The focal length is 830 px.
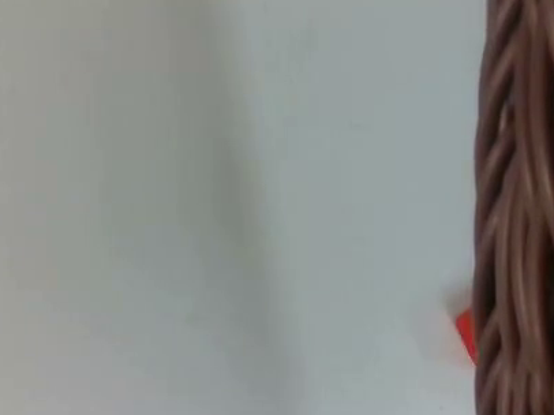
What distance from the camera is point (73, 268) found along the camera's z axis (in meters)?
0.335

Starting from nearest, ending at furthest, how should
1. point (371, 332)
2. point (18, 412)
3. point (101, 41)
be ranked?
point (18, 412), point (101, 41), point (371, 332)

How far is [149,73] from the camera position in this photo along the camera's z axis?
36.8 centimetres

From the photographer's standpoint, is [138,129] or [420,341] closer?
[138,129]

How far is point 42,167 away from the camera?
0.336m

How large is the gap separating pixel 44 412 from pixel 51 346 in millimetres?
26

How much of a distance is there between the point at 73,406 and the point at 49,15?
159mm

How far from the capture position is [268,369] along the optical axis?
372 mm

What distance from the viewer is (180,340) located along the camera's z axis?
1.157ft

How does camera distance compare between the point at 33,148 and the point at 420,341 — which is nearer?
the point at 33,148

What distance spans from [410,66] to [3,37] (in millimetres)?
209

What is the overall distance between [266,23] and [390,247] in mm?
125

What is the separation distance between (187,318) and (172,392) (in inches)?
1.26

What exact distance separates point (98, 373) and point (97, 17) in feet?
0.492

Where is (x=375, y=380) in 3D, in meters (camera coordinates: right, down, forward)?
(0.048, 0.083, 0.401)

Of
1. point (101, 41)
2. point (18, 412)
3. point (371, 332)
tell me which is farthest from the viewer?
point (371, 332)

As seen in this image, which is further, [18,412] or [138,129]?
[138,129]

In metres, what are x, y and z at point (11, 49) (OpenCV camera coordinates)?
(-0.106, -0.063, 0.339)

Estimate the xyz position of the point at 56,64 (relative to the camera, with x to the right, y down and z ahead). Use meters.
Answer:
(-0.091, -0.058, 0.347)

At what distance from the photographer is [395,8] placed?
449mm

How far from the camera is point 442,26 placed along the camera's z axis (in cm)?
46.4

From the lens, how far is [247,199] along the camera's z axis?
0.382 m

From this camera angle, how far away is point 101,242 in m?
0.343
